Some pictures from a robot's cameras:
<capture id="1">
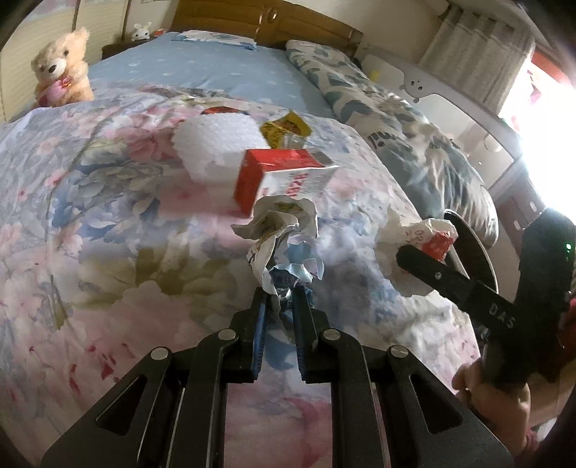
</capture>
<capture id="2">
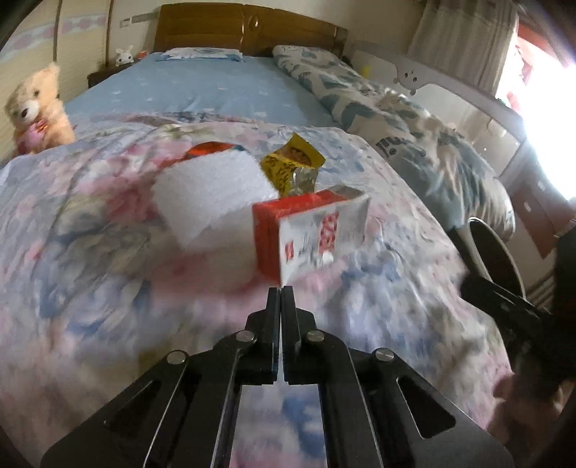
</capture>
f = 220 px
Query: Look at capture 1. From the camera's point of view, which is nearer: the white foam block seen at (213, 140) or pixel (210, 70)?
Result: The white foam block seen at (213, 140)
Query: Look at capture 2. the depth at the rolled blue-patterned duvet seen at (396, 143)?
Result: 0.369 m
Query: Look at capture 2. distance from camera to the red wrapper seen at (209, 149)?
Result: 0.159 m
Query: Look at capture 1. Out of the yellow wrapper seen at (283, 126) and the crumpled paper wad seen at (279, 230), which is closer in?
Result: The crumpled paper wad
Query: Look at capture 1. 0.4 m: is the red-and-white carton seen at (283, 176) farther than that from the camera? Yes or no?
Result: No
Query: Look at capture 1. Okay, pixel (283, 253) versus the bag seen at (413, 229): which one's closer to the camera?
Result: Pixel (283, 253)
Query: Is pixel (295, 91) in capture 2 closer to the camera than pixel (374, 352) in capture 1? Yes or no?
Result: No
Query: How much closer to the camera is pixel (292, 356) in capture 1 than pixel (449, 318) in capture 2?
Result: 0.028 m
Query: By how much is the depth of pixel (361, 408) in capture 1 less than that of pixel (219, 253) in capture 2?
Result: 0.116 m
